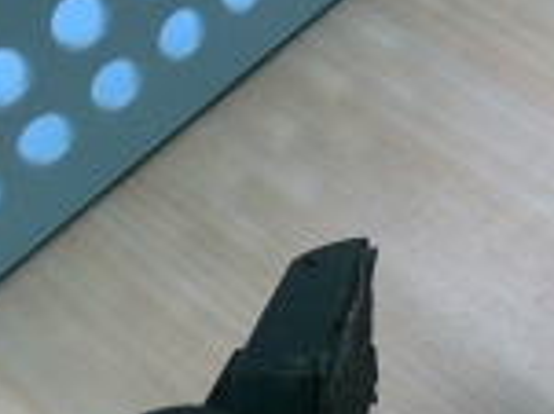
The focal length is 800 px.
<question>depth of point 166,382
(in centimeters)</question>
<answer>About 14.0 cm.</answer>
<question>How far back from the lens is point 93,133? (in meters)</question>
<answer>About 0.150 m.</answer>
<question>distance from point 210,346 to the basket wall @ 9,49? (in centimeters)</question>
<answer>About 5.6 cm.</answer>
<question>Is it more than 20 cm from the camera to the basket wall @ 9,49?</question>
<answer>No.</answer>
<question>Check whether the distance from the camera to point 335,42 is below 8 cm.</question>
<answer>No.</answer>
